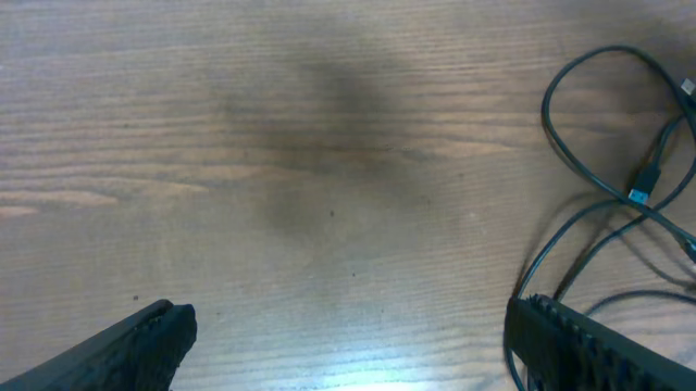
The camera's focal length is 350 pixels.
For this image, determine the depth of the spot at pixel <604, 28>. around 35.3 cm
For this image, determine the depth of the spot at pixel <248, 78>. around 31.6 cm
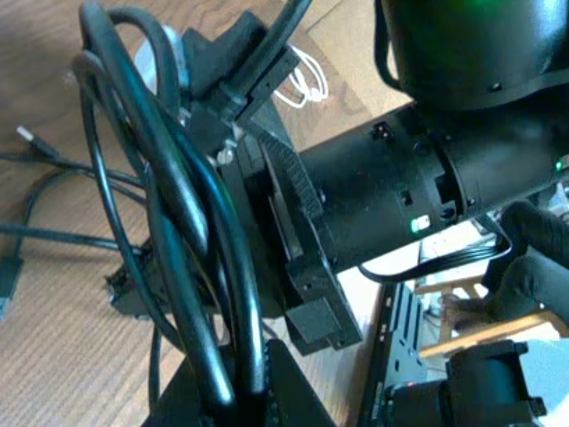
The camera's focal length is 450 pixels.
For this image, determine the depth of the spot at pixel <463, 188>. around 17.4 cm
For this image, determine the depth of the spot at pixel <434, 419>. around 42.1 cm
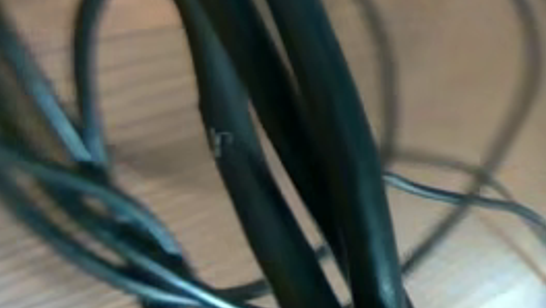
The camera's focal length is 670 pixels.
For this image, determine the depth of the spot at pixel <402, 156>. around 29.8 cm
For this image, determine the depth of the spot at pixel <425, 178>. around 30.9 cm
